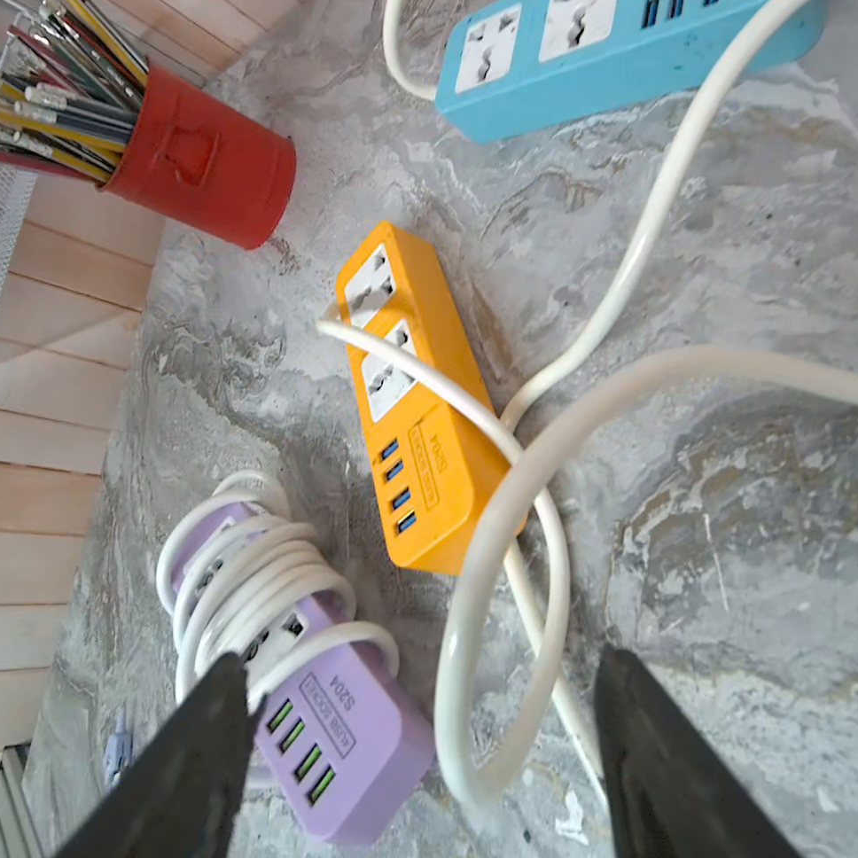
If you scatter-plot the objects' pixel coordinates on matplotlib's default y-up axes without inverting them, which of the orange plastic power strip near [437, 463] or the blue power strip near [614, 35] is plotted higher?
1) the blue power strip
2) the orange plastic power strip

2) the orange plastic power strip

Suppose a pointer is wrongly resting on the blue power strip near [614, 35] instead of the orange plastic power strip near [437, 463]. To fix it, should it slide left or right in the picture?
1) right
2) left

2) left

